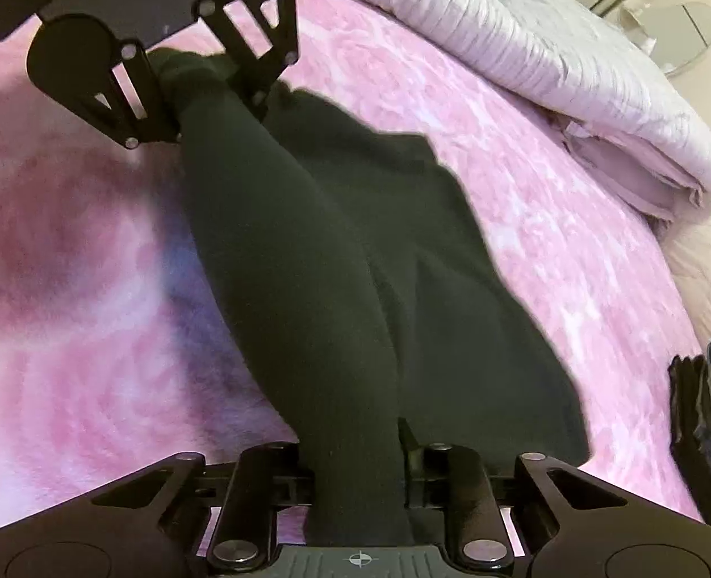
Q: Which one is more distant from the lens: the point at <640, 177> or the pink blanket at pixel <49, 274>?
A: The point at <640, 177>
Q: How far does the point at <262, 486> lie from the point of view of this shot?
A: 73 mm
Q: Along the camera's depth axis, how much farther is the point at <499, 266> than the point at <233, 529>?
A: 277 mm
